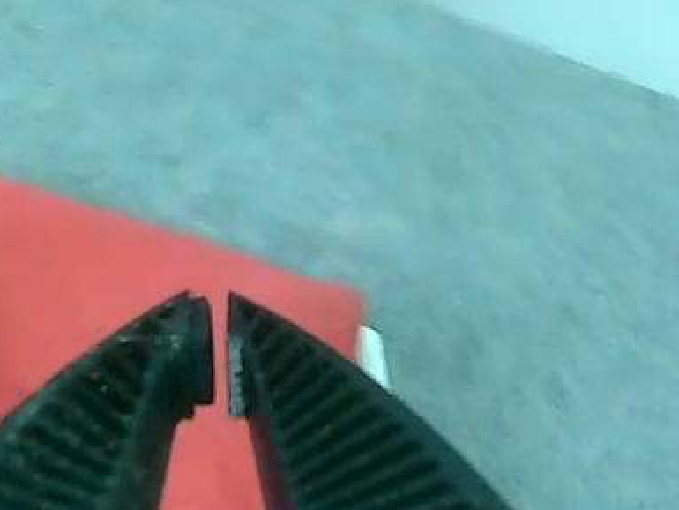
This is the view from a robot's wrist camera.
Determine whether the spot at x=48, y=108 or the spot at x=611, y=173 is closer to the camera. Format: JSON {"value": "spot at x=48, y=108"}
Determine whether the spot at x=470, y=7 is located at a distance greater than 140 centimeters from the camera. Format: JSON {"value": false}
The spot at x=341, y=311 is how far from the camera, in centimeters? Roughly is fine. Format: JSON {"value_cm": 32}
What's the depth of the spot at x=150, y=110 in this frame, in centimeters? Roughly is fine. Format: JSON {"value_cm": 35}
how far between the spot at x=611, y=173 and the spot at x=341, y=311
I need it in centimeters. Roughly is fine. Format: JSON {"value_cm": 22}
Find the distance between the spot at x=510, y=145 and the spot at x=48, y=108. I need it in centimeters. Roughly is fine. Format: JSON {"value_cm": 24}
